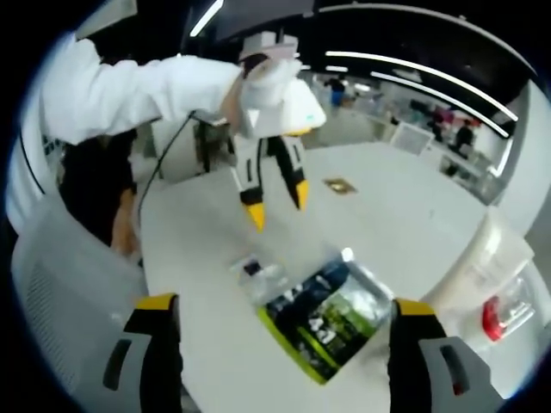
what is distance of point (x=355, y=123) to the camera
I need it in centimeters. -> about 229.0 cm
I want the one farther from the camera, point (x=370, y=172) or the white glove @ (x=269, y=76). -> point (x=370, y=172)
I wonder if point (x=351, y=67) is further away from the camera than point (x=278, y=253). -> yes
Estimate the camera's range to point (x=340, y=166). I need it in centimeters. -> about 52.6 cm
Please tell me the depth of point (x=332, y=163) as seen from the camera. I need it in centimeters. -> about 53.8 cm
Give me the depth of point (x=334, y=223). I need it in centimeters. -> about 32.3 cm
If you stretched a string from point (x=332, y=163) straight to the white glove @ (x=269, y=76), how long would it be? I need it in centimeters. -> about 46.1 cm
